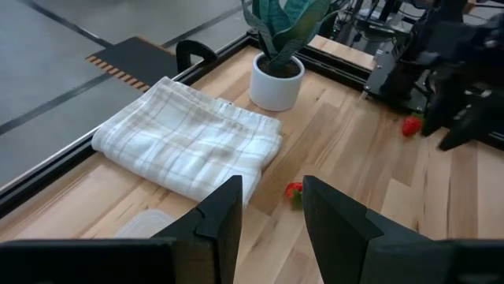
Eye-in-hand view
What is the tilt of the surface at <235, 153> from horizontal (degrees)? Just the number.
8

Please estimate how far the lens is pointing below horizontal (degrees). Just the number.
48

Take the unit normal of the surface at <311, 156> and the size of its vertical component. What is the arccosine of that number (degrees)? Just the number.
0

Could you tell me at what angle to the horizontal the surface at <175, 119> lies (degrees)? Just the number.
21

